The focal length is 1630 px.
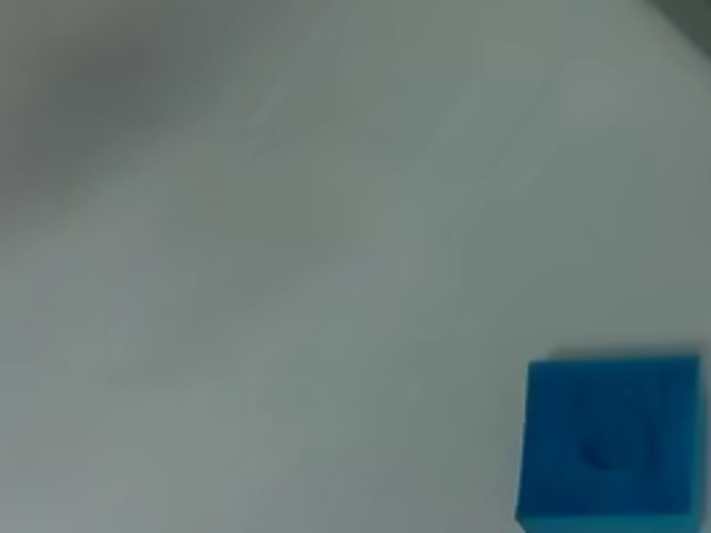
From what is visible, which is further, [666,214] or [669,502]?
[666,214]

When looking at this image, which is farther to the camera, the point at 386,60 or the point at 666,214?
the point at 386,60

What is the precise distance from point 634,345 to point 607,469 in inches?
1.24

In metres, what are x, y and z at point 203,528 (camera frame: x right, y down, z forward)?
(-0.031, 0.053, 0.325)

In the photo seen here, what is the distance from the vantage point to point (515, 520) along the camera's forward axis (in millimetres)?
289

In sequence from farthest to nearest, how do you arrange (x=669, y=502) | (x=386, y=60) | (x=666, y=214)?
(x=386, y=60), (x=666, y=214), (x=669, y=502)

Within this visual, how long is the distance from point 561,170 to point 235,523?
0.320 feet

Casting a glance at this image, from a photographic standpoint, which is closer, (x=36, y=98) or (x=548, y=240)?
(x=548, y=240)

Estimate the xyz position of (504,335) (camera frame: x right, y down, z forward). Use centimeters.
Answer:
(3.0, 1.4, 32.1)

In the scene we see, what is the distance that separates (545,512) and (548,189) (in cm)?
7.6

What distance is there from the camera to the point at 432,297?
33.2cm

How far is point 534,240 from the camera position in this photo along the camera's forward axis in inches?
12.96

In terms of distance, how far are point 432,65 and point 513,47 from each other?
1.8cm

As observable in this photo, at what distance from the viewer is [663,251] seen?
0.317 m

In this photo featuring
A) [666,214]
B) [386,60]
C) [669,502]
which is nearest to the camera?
[669,502]

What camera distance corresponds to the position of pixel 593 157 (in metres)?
0.334

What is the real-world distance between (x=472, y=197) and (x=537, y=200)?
0.56 inches

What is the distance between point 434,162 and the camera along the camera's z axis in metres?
0.348

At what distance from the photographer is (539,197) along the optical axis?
0.334 meters

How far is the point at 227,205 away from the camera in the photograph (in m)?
0.362

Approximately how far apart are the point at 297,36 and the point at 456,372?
9.9 centimetres

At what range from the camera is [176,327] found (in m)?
0.351

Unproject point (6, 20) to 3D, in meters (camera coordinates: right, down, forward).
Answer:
(-0.086, -0.061, 0.415)
